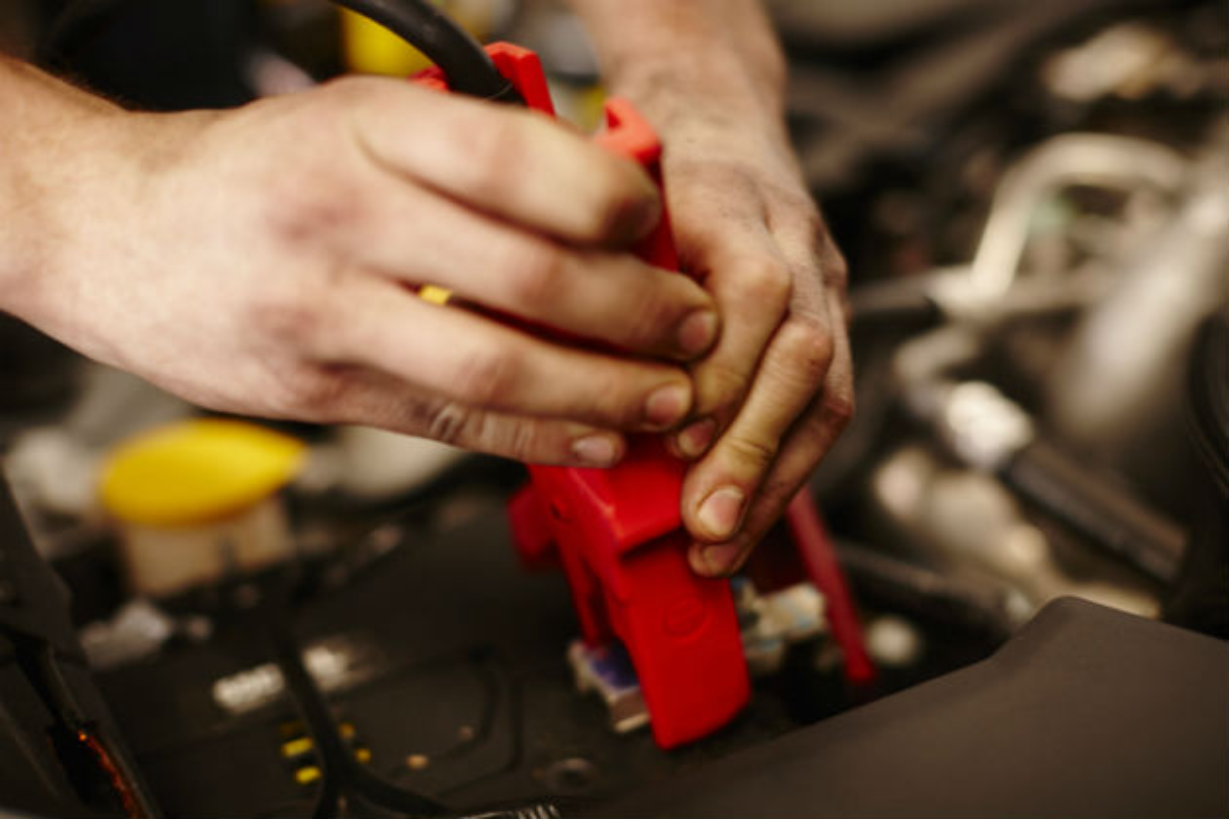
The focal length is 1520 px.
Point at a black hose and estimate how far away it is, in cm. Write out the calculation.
Location: (1097, 509)
Endpoints: (1015, 457), (1179, 562)
Apparent span = √((1179 - 1015)² + (562 - 457)²) = 195 px
Actual span ≈ 5.0 cm
Distance from the camera = focal length × actual span / apparent span = 1520 × 5.0 / 195 = 39.0 cm
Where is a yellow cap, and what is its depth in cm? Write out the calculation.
Location: (198, 472)
Endpoints: (102, 490), (305, 451)
Apparent span = √((305 - 102)² + (490 - 451)²) = 207 px
Actual span ≈ 6.6 cm
Distance from the camera = focal length × actual span / apparent span = 1520 × 6.6 / 207 = 48.5 cm
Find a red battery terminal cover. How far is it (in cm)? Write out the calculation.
Location: (633, 511)
Endpoints: (533, 55), (673, 745)
Apparent span = √((673 - 533)² + (745 - 55)²) = 704 px
Actual span ≈ 13.2 cm
Distance from the camera = focal length × actual span / apparent span = 1520 × 13.2 / 704 = 28.5 cm
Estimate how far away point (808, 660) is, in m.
0.32
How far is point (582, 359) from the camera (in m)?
0.25
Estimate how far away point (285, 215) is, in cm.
23.4
